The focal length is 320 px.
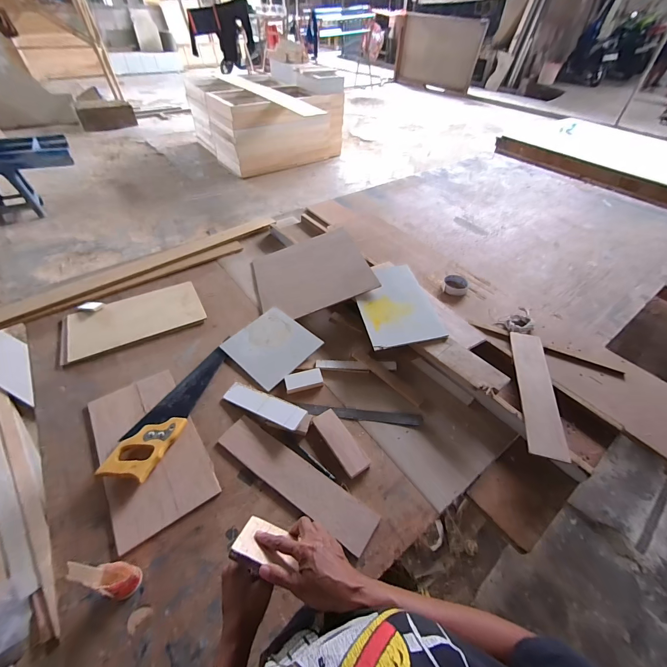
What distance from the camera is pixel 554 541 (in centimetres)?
126.3

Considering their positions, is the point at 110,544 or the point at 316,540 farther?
the point at 110,544

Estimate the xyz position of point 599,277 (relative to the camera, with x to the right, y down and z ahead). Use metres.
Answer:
(1.078, -0.228, 1.279)

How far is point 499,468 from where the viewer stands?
0.66 m

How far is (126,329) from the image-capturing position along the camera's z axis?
2.913ft

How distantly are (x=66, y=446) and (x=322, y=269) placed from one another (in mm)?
772

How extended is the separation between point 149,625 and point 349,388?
0.53m

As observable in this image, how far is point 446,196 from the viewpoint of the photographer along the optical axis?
1.71m

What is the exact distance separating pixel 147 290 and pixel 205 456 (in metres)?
0.64

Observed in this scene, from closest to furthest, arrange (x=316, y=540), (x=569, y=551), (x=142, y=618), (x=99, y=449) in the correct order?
(x=316, y=540) → (x=142, y=618) → (x=99, y=449) → (x=569, y=551)

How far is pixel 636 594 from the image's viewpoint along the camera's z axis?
3.832 ft

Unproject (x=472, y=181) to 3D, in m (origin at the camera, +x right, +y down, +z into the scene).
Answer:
(0.849, -0.933, 1.933)

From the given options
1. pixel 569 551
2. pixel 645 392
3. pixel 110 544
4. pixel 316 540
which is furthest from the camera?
pixel 569 551

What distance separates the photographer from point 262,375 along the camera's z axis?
79.3 centimetres

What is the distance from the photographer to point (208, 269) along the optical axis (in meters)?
1.10

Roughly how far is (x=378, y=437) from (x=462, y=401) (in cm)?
24.0

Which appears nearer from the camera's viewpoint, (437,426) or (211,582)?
(211,582)

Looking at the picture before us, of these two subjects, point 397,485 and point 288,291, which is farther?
point 288,291

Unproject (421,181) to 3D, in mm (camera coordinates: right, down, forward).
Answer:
(505, -872, 1818)

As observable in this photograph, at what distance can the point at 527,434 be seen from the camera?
0.68m

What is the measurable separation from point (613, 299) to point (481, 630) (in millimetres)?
1234

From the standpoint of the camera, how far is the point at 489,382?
0.72 m

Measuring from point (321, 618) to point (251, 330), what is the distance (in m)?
0.65
